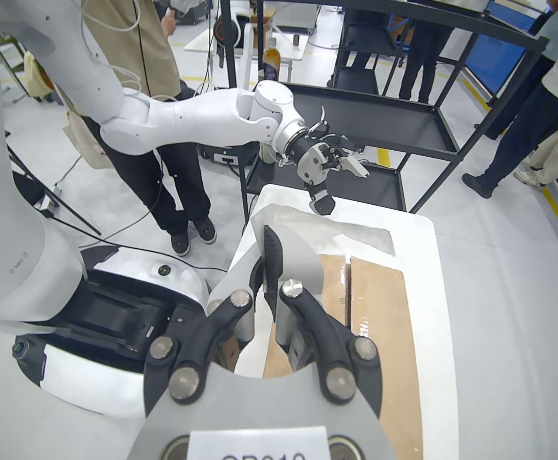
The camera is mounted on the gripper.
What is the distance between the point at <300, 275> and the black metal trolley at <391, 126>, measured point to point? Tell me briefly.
33.0 inches

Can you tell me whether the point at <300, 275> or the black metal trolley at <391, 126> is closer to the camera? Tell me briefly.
Closer: the point at <300, 275>

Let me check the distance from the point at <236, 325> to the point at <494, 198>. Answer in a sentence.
The distance is about 79.3 inches.

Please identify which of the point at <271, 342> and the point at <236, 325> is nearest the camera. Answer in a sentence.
The point at <236, 325> is nearer the lens.

